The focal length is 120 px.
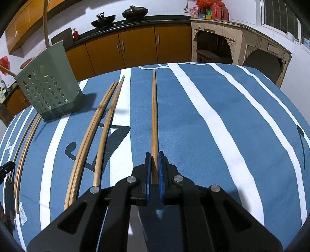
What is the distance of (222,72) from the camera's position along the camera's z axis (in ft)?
0.881

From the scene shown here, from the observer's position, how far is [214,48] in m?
1.090

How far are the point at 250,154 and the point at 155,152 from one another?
12.5 centimetres

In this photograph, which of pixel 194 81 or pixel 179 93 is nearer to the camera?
pixel 179 93

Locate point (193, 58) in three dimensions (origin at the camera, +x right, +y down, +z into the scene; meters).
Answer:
(0.436, -0.765, 1.145)

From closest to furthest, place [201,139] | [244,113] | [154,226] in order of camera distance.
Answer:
[154,226], [201,139], [244,113]

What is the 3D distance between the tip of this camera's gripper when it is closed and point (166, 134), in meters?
0.036

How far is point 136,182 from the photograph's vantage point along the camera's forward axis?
7.5 cm

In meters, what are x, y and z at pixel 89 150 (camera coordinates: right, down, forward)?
(-0.088, 0.033, 0.142)

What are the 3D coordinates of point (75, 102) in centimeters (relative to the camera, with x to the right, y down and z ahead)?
(-15.8, -4.6, 19.7)

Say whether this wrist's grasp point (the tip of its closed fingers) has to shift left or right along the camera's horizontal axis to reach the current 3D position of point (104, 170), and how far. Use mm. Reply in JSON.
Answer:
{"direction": "left", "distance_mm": 60}

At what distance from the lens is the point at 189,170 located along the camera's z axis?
117 millimetres

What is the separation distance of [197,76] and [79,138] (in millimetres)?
268

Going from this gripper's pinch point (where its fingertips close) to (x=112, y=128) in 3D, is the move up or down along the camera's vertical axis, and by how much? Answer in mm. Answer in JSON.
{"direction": "up", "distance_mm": 32}

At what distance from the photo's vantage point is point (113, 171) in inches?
4.82

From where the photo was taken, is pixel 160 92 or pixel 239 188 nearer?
pixel 239 188

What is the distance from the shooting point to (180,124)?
0.521 feet

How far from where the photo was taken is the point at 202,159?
12.2 cm

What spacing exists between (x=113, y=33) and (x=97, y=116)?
47.70 inches

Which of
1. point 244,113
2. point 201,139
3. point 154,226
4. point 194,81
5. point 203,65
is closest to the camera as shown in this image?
point 154,226

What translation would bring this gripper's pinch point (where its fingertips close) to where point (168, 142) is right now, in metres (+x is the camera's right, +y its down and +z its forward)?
(0.015, -0.016, 0.013)

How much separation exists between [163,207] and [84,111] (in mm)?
204

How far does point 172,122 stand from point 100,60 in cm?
133.8

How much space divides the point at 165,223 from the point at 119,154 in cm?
9.4

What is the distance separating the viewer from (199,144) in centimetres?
13.6

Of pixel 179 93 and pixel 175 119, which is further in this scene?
pixel 179 93

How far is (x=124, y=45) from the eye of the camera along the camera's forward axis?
101.7cm
